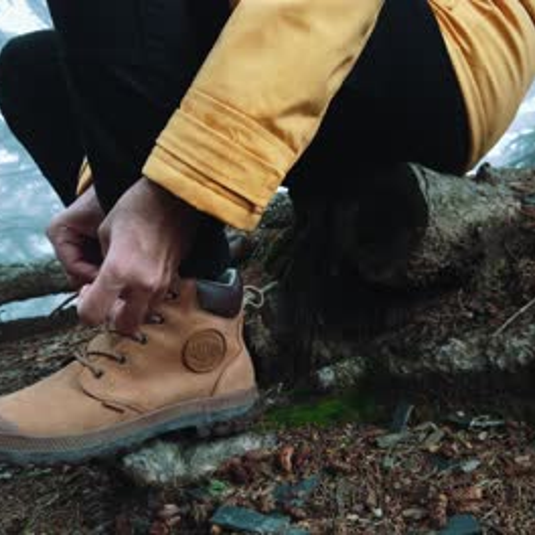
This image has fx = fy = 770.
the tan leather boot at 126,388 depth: 0.69 m
